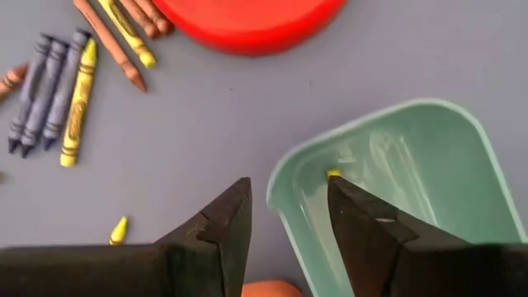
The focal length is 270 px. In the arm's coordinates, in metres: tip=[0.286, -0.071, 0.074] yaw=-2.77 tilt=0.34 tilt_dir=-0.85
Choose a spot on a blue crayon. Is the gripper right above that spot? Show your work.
Blue crayon: pixel (37, 62)
Where the gripper would land: (292, 173)
Offset right in the image: about -0.179 m
Offset up in the image: about 0.076 m
Image right, in the arm's axes = (cos(yaw), sin(yaw)) = (cos(-2.77), sin(-2.77)) = (-0.932, -0.363)
Image up, in the arm's axes = (-sin(yaw), cos(yaw)) = (0.363, -0.932)
Move = offset right * image right + offset up * image up = -0.179 * (-0.932, -0.363) + 0.076 * (0.363, -0.932) = (0.194, -0.006) m
New position = tip + move = (0.286, -0.071) + (0.194, -0.006) = (0.480, -0.077) m
Length of the move = sqrt(0.194^2 + (-0.006)^2) = 0.194 m
Lined up (within 0.02 m)? 0.194 >= 0.02, so no
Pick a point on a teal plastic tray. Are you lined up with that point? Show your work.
Teal plastic tray: pixel (411, 152)
Where the gripper would land: (292, 173)
Offset right in the image: about 0.075 m
Offset up in the image: about 0.015 m
Image right, in the arm's axes = (cos(yaw), sin(yaw)) = (cos(-2.77), sin(-2.77)) = (-0.932, -0.363)
Image up, in the arm's axes = (-sin(yaw), cos(yaw)) = (0.363, -0.932)
Move = offset right * image right + offset up * image up = 0.075 * (-0.932, -0.363) + 0.015 * (0.363, -0.932) = (-0.064, -0.041) m
New position = tip + move = (0.286, -0.071) + (-0.064, -0.041) = (0.222, -0.112) m
Length of the move = sqrt((-0.064)^2 + (-0.041)^2) = 0.076 m
Lined up (within 0.02 m)? 0.076 >= 0.02, so no
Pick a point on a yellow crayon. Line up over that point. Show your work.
Yellow crayon: pixel (88, 58)
Where the gripper would land: (292, 173)
Offset right in the image: about -0.141 m
Offset up in the image: about 0.079 m
Image right, in the arm's axes = (cos(yaw), sin(yaw)) = (cos(-2.77), sin(-2.77)) = (-0.932, -0.363)
Image up, in the arm's axes = (-sin(yaw), cos(yaw)) = (0.363, -0.932)
Move = offset right * image right + offset up * image up = -0.141 * (-0.932, -0.363) + 0.079 * (0.363, -0.932) = (0.160, -0.022) m
New position = tip + move = (0.286, -0.071) + (0.160, -0.022) = (0.446, -0.093) m
Length of the move = sqrt(0.160^2 + (-0.022)^2) = 0.162 m
Lined up to begin with (within 0.02 m)? 0.162 >= 0.02, so no
